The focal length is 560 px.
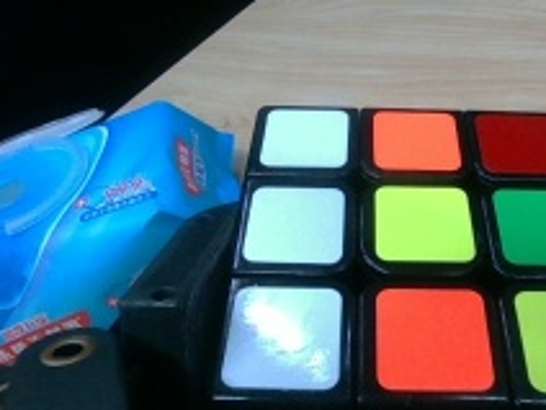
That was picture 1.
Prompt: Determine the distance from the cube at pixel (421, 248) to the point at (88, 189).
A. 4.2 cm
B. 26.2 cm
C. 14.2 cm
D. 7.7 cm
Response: B

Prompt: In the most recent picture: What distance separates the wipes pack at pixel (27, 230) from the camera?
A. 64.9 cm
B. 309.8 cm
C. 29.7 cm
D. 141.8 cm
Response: C

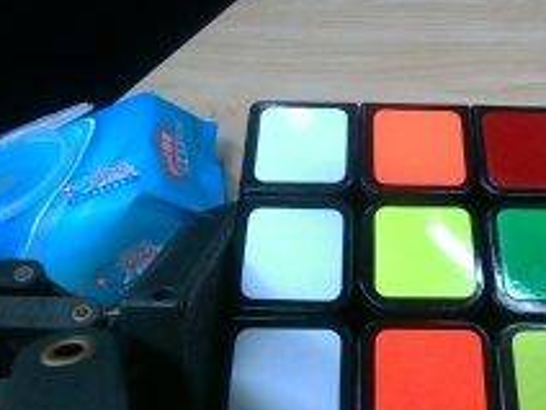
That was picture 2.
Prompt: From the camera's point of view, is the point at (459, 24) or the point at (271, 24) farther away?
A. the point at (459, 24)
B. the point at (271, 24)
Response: B

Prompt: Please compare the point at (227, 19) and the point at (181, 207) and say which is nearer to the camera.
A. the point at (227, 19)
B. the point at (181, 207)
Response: B

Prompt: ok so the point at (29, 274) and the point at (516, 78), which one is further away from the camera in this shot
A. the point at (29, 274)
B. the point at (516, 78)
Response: B

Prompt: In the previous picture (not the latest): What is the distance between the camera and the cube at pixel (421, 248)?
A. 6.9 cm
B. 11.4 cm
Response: A

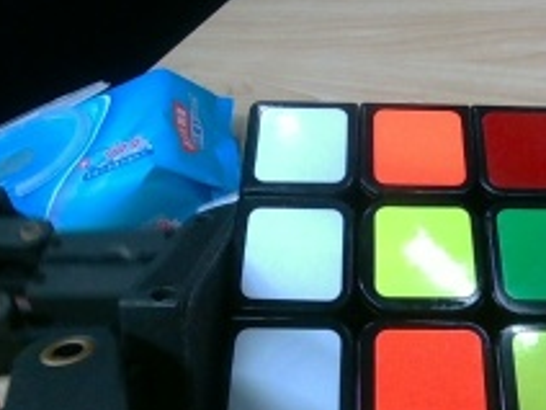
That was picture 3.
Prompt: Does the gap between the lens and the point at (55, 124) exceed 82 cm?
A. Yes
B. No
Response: B

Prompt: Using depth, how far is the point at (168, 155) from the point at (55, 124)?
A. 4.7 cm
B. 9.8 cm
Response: B

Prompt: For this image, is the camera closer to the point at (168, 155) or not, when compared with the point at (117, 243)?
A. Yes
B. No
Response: B

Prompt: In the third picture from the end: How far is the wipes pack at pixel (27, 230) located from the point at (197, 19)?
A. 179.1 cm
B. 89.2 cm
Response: B

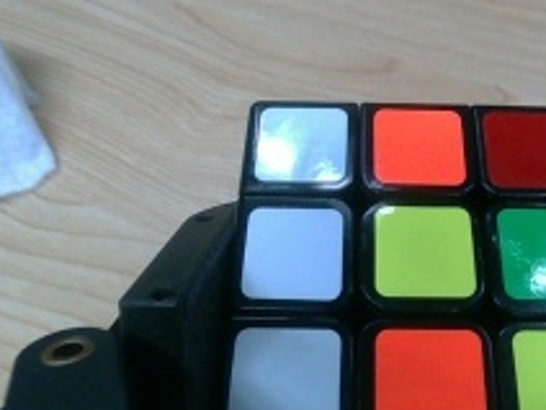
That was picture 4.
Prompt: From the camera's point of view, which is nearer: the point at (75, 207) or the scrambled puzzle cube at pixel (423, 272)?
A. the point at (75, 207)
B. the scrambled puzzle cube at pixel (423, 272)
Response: B

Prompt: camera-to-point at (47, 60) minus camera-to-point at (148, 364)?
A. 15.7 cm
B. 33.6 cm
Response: A

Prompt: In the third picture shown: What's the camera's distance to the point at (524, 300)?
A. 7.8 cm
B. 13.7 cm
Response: A

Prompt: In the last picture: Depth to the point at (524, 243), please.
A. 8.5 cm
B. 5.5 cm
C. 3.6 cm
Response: A

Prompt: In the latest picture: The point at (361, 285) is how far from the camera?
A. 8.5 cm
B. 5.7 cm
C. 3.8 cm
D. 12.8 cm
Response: A

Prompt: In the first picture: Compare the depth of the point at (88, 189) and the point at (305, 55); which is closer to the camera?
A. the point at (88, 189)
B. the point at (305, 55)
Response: A

